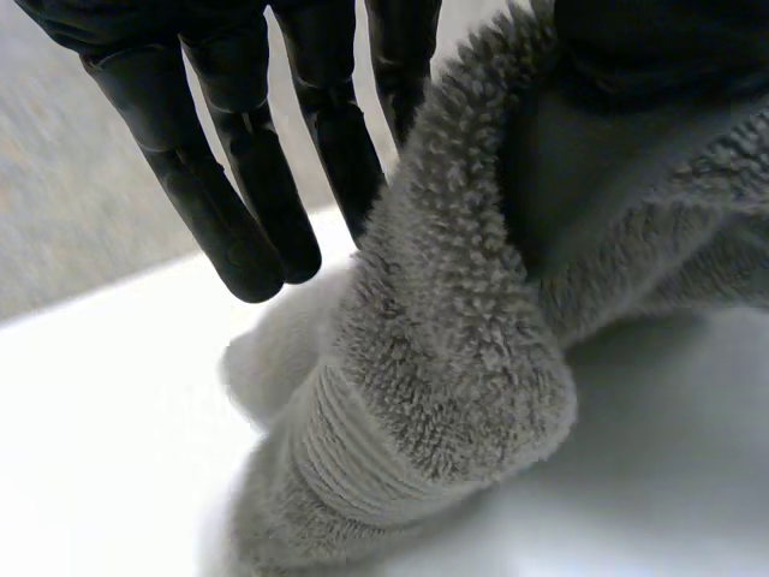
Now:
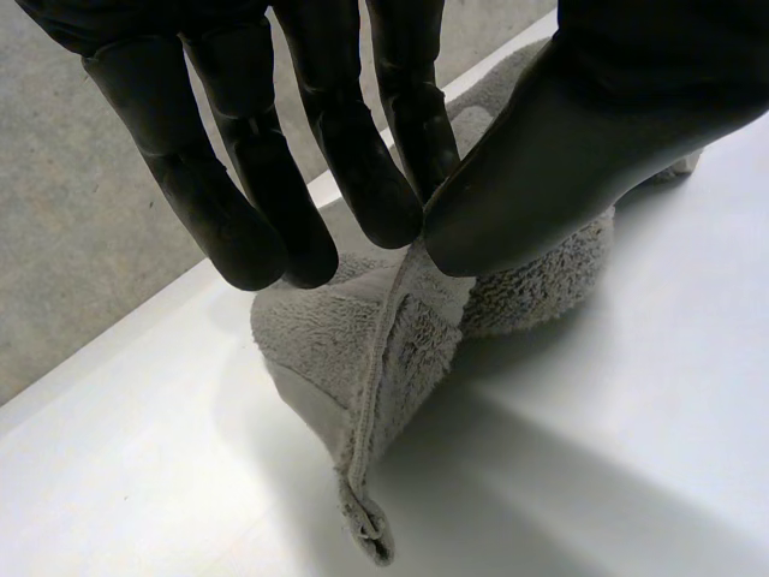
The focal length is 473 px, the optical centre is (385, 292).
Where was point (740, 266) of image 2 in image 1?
[509, 535]
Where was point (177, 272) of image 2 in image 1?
[113, 279]
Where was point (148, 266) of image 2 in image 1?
[85, 266]
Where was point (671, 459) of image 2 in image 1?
out of view
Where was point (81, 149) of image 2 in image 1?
[49, 139]
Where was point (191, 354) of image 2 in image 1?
[58, 393]
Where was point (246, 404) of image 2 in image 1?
[54, 488]
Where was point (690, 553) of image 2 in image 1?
out of view
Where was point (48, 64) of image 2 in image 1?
[40, 52]
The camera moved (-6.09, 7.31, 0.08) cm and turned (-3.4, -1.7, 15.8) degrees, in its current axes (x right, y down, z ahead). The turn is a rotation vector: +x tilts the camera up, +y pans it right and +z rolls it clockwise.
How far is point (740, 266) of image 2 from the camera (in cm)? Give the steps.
In image 1: (509, 535)
Lens distortion: small
Without the rotation = (509, 535) rotated by (3.4, 1.7, -15.8) degrees = (578, 459)
Disparity in y = 459 - 266 = 193 px
Pixels from centre = 459 - 292 = 167 px
Depth = (focal length * move down - pixels from centre * move ahead) / disparity = (473 * 7.31 - 167 * 0.08) / 193 = (3457.63 - 13.36) / 193 = 3444.27 / 193 = 17.8 cm
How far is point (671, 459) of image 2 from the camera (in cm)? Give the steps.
In image 1: out of view, so can't triangulate
Depth ≈ 12.9 cm
